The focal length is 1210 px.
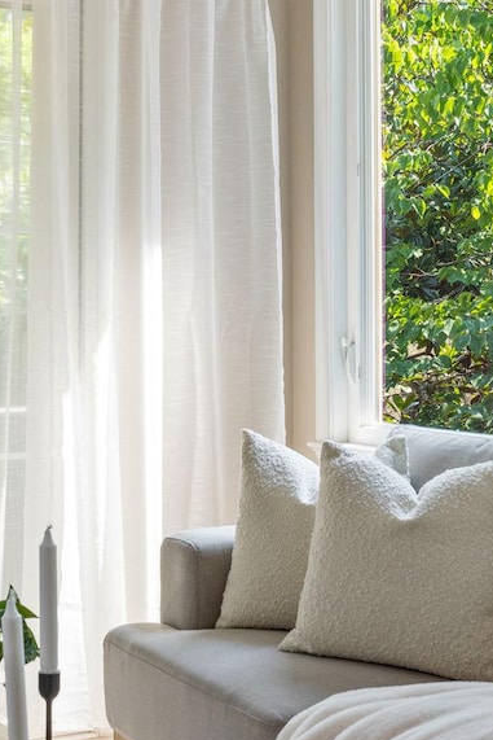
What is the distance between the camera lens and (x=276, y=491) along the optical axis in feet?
9.27

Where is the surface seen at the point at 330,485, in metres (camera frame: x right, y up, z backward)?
(0.18, -0.25, -2.60)

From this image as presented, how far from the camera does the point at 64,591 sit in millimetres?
3439

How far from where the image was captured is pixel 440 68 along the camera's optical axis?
11.3 feet

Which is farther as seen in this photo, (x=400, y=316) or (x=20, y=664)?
(x=400, y=316)

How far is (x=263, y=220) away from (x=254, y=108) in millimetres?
352

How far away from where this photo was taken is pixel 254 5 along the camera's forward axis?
12.3ft

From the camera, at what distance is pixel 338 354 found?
3818mm

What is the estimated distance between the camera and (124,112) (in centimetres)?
356

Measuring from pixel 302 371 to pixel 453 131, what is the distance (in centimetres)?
95

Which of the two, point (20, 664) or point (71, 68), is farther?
point (71, 68)

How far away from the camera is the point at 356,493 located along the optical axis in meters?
2.56

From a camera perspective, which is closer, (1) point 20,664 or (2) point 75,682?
(1) point 20,664

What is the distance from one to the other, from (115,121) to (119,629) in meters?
1.50

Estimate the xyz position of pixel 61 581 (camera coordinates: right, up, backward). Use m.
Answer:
(-0.53, -0.60, -3.44)

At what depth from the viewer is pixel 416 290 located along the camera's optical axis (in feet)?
11.7

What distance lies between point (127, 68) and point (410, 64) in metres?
0.84

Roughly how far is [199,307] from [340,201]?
1.85 feet

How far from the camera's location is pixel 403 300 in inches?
143

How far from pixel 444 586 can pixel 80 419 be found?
138cm

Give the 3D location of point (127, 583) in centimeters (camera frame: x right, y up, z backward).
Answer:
(-35, -63, -357)
